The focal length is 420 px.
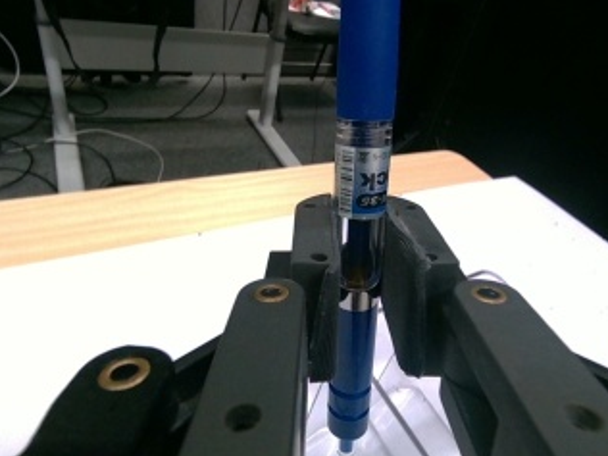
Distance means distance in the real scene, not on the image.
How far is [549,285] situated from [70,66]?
149.0 cm

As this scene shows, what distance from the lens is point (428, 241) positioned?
88 mm

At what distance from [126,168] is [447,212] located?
127.6 centimetres

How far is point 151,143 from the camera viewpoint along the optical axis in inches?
61.60

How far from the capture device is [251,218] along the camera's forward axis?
37.1 centimetres

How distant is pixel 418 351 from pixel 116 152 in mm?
1586

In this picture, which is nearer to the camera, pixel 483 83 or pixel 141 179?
pixel 483 83

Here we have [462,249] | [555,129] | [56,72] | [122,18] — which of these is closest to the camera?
[462,249]

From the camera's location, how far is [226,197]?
388 millimetres

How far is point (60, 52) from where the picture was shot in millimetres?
1327

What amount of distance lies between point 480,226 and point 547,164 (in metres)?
0.517

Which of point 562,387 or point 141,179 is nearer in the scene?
point 562,387

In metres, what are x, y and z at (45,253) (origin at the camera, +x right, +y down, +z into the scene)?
(-0.181, 0.018, 0.301)

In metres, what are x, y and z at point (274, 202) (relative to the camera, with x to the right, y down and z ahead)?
(-0.027, -0.023, 0.394)

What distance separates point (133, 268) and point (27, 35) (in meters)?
1.678

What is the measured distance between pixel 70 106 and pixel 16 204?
1.546 metres

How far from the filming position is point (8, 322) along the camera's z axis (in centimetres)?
23.9

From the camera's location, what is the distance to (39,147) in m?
1.437

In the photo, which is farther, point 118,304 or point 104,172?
point 104,172

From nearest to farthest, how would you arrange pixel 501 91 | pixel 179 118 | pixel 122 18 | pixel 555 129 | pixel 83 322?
pixel 83 322 → pixel 555 129 → pixel 501 91 → pixel 122 18 → pixel 179 118

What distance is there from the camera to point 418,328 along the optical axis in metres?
0.082

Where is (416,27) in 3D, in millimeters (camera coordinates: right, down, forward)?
(309, -547, 1124)

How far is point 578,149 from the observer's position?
735 millimetres
